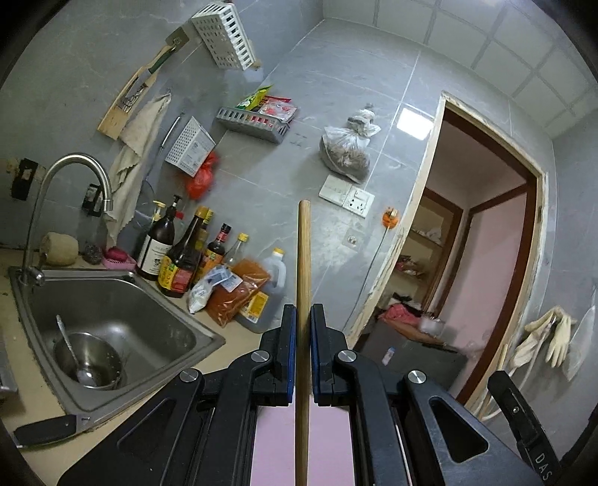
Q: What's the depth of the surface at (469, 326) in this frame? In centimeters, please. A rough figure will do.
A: That's 114 centimeters.
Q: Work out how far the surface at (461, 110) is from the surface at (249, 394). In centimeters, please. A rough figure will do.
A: Roughly 124 centimeters.
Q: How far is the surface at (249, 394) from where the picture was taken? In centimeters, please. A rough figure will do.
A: The depth is 6 centimeters.
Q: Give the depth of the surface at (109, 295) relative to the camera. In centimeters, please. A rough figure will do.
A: It's roughly 43 centimeters from the lens.
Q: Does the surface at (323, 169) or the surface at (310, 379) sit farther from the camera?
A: The surface at (323, 169) is further away.
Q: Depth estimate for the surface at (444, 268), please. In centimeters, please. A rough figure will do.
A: Approximately 179 centimeters.
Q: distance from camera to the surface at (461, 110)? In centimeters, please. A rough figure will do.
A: I'd say 72 centimeters.
